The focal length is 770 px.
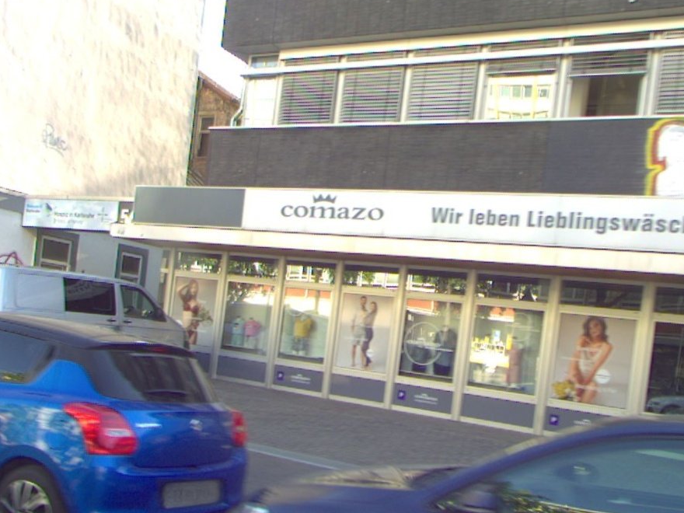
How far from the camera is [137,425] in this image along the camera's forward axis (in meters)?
4.62

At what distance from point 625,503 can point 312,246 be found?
34.3 feet

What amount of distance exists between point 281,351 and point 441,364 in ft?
12.7

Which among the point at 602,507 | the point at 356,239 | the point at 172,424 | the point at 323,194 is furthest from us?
the point at 356,239

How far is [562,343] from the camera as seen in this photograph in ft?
43.6

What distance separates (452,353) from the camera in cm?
1441

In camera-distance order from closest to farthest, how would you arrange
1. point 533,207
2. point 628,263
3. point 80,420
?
point 80,420
point 628,263
point 533,207

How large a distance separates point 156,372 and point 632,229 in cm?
862

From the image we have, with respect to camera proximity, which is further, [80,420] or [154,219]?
[154,219]

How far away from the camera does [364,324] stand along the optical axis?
50.1ft

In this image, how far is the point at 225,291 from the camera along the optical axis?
1701cm

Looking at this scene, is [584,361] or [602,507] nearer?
[602,507]

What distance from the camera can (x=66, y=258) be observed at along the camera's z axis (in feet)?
72.0

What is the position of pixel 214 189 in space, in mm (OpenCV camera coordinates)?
(-2721, -1348, 16621)

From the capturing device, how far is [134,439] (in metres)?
4.58

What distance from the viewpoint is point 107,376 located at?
4789mm

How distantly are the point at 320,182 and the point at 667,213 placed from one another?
6554mm

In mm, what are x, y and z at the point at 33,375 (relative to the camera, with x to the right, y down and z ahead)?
(-1954, 726, 4823)

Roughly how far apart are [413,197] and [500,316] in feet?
9.19

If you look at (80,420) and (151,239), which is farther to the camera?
(151,239)

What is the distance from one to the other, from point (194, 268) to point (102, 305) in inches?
182

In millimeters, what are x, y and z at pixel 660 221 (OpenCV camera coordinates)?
(4755, -497, 11540)

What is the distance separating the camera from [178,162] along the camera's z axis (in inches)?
1021
